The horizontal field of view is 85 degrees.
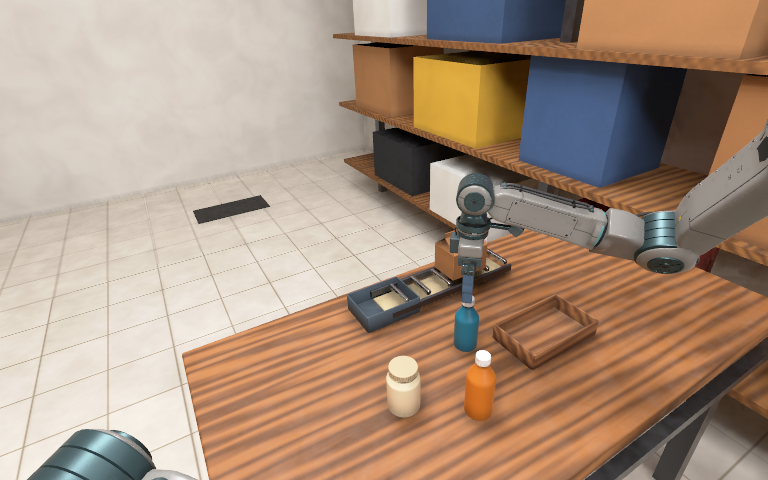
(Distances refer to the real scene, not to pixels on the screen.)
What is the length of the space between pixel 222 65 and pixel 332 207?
5.880ft

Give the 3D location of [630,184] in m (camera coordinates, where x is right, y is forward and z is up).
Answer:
(1.036, 1.765, 0.233)

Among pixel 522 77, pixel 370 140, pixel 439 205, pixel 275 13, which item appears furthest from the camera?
pixel 370 140

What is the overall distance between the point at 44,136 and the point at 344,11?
2.988m

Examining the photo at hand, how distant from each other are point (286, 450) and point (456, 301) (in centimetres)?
58.3

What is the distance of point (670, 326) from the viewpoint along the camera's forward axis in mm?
1044

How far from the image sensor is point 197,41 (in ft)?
12.521

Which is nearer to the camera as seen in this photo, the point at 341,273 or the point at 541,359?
the point at 541,359

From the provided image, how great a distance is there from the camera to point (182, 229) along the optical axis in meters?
3.379

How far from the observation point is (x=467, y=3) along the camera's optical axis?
2077 mm

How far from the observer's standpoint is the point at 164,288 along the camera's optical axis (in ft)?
8.712

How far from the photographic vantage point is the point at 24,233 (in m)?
3.426

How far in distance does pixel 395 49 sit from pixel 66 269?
2.712 meters

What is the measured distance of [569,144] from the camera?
5.944 feet

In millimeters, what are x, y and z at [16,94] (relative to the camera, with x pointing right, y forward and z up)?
(-2927, 3346, 1159)

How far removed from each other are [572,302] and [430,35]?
1.839 metres

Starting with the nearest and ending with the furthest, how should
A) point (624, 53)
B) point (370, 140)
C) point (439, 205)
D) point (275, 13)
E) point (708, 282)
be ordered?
point (708, 282) < point (624, 53) < point (439, 205) < point (275, 13) < point (370, 140)

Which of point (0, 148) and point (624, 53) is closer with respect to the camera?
point (624, 53)

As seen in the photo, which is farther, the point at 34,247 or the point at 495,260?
the point at 34,247

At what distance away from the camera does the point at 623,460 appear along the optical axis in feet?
2.792

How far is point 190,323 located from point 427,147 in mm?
1851

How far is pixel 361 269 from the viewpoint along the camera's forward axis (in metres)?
2.760

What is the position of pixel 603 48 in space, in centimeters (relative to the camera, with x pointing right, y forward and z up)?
(80.6, 154.2, 70.3)
